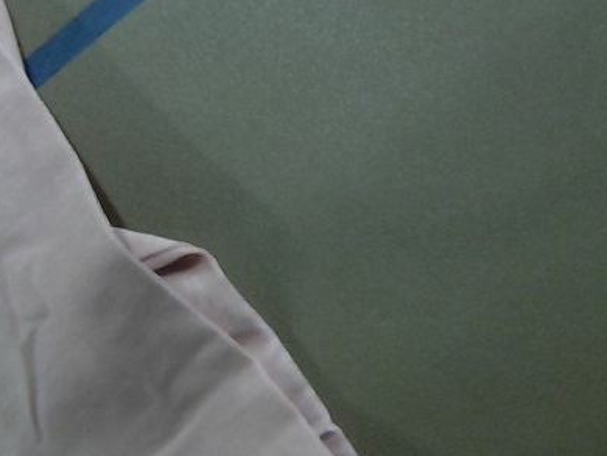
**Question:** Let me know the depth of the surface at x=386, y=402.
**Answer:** 16.3 centimetres

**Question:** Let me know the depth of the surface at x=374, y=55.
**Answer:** 17.7 centimetres

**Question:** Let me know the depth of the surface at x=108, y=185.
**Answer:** 18.5 centimetres

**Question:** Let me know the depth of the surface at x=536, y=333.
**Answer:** 15.9 centimetres

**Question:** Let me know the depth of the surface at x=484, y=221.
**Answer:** 16.5 centimetres

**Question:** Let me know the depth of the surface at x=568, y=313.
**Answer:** 15.9 centimetres

